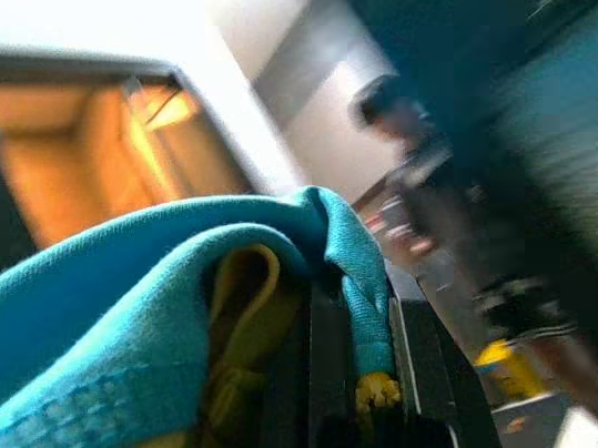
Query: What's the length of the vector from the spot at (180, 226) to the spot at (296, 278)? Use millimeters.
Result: Approx. 25 mm.
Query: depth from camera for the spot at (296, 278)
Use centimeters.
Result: Approx. 8.8 cm.
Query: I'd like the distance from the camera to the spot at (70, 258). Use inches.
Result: Approx. 3.2 in.
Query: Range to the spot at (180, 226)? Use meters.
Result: Approx. 0.091 m.
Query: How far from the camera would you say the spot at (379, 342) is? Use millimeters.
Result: Approx. 77 mm.
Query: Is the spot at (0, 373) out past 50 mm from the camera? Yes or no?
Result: Yes.
